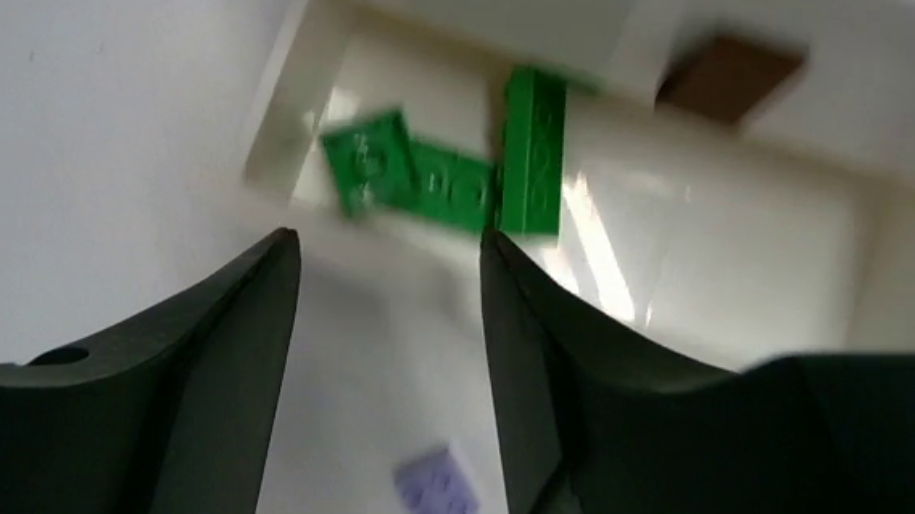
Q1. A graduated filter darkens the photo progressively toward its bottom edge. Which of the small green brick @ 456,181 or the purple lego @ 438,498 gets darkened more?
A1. the purple lego

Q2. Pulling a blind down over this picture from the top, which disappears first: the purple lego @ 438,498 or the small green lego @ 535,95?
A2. the small green lego

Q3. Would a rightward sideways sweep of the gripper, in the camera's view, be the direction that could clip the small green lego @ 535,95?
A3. yes

